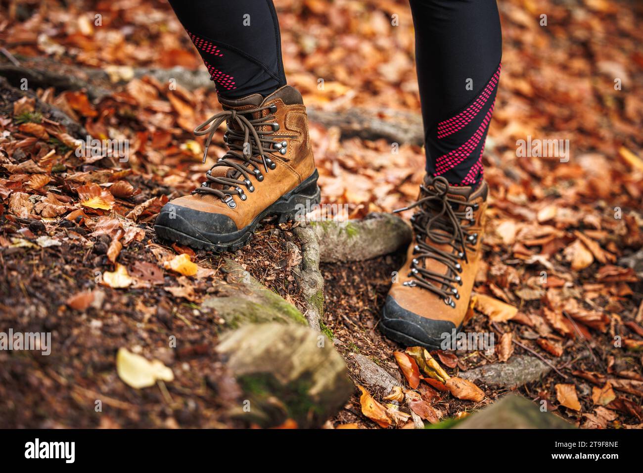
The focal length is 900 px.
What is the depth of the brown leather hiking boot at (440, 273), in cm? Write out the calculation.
Edges: (456, 186), (414, 346)
Physical span ≈ 21.2 cm
Span in the image = √((456 − 414)² + (346 − 186)²) = 165 px
Distance = focal length × physical span / span in the image = 900 × 21.2 / 165 = 115.6 cm
